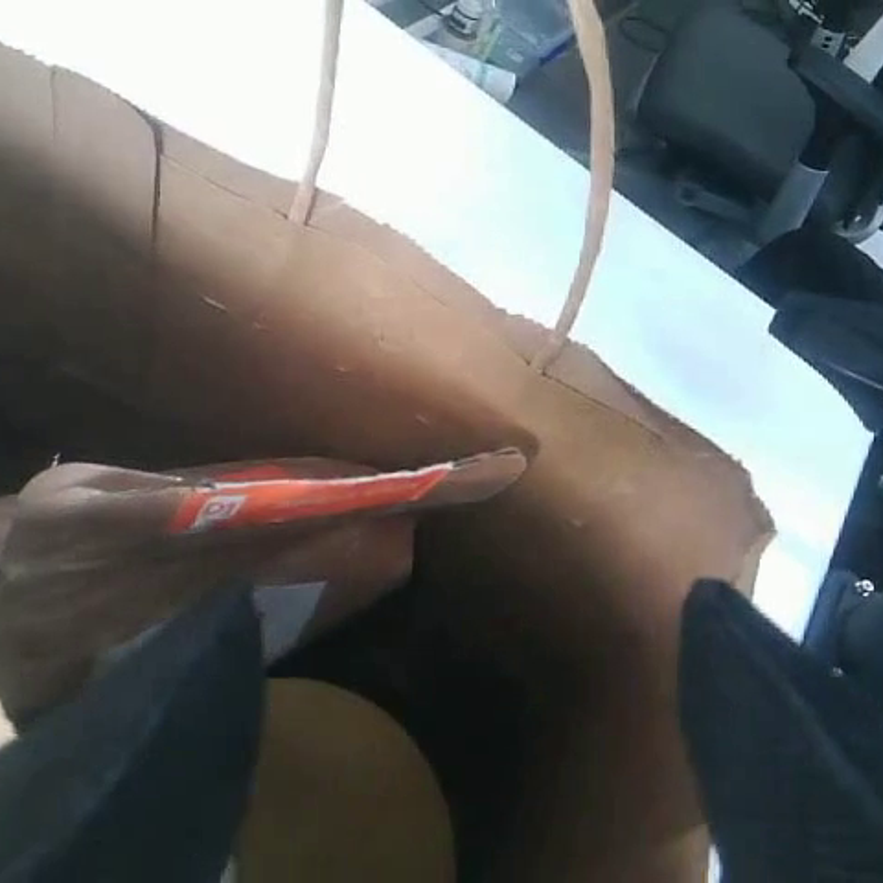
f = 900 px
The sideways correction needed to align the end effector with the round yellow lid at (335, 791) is 34 millimetres left.
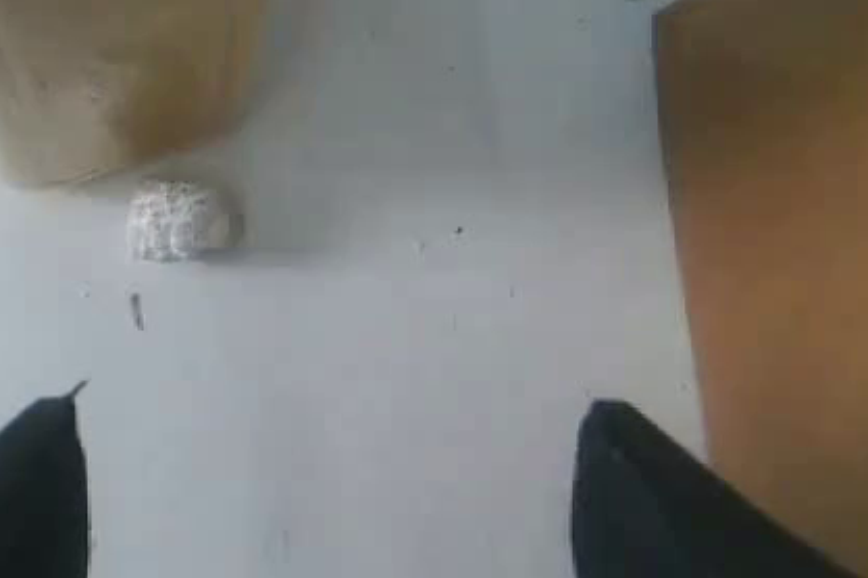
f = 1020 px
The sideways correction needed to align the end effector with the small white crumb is 31 millimetres left.
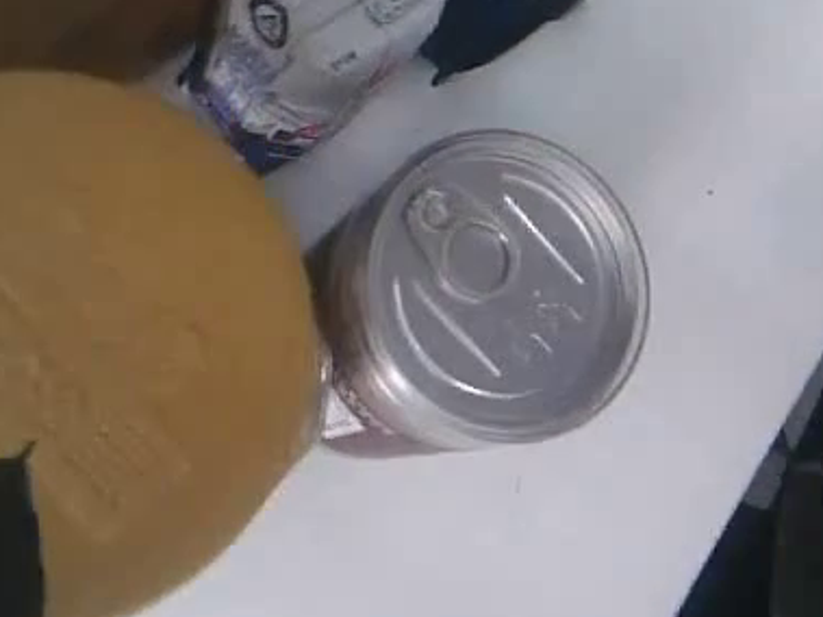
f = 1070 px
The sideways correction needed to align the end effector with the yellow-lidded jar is 65 millimetres left.
